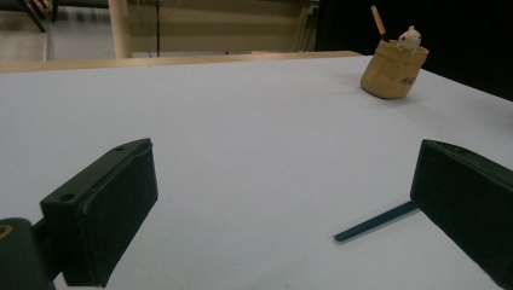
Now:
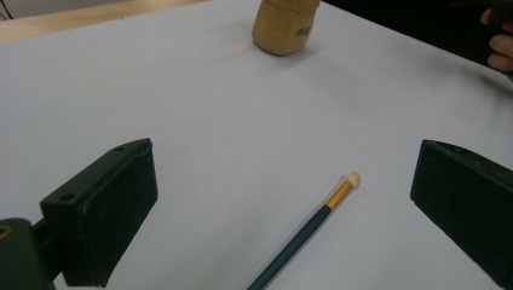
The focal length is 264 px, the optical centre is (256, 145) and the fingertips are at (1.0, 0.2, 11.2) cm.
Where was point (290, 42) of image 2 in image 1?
[395, 88]
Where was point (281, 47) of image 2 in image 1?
[386, 91]
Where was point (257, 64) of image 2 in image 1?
[360, 102]
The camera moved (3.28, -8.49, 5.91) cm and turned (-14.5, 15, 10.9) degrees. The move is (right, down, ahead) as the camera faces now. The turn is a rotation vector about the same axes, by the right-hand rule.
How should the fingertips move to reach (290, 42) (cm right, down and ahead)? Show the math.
Match in image 1: (395, 88)
Lens distortion: small
Corrected for the turn = (395, 88) rotated by (14.5, -15, -10.9) degrees = (306, 2)
Disparity in y = 2 - 42 = -40 px
Pixels from centre = 2 - 145 = -143 px
Depth = (focal length * move down - pixels from centre * move ahead) / disparity = (264 * (-8.49) - (-143) * 5.91) / (-40) = (-2241.36 - (-845.13)) / (-40) = -1396.23 / (-40) = 34.9 cm
Right of the camera = (x - centre x) * depth / focal length = (290 - 256) * 34.9 / 264 = 4.5 cm
Down from the camera = (y - centre y) * depth / focal length = (42 - 145) * 34.9 / 264 = -13.6 cm
From the fingertips = (right, down, depth) - fingertips = (4.5, -13.6, 34.9) - (1.0, 0.2, 11.2) = (3.5, -13.8, 23.7) cm
Is that point where the fingertips would close? no
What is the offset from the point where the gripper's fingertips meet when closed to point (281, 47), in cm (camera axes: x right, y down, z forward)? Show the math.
Match in image 1: (386, 91)
Lens distortion: small
Corrected for the turn = (386, 91) rotated by (14.5, -15, -10.9) degrees = (298, 6)
Disparity in y = 6 - 47 = -41 px
Pixels from centre = 6 - 145 = -139 px
Depth = (focal length * move down - pixels from centre * move ahead) / disparity = (264 * (-8.49) - (-139) * 5.91) / (-41) = (-2241.36 - (-821.49)) / (-41) = -1419.87 / (-41) = 34.6 cm
Right of the camera = (x - centre x) * depth / focal length = (281 - 256) * 34.6 / 264 = 3.3 cm
Down from the camera = (y - centre y) * depth / focal length = (47 - 145) * 34.6 / 264 = -12.8 cm
From the fingertips = (right, down, depth) - fingertips = (3.3, -12.8, 34.6) - (1.0, 0.2, 11.2) = (2.3, -13.0, 23.4) cm
Is that point where the fingertips would close? no
